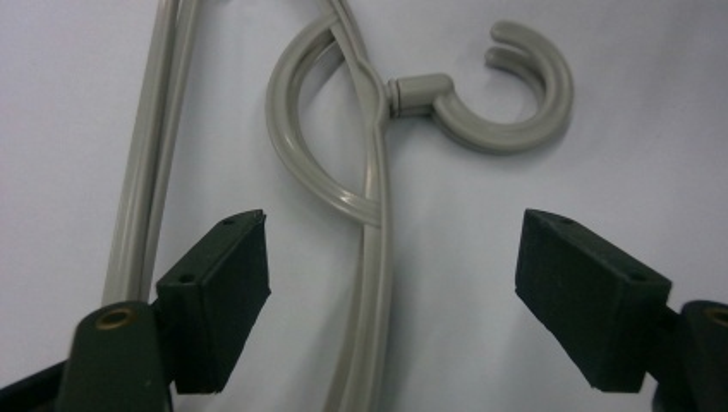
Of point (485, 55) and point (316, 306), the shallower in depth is point (316, 306).
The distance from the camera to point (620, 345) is 69 millimetres.
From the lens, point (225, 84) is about 204 millimetres away.
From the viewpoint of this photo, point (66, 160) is 186 millimetres away.
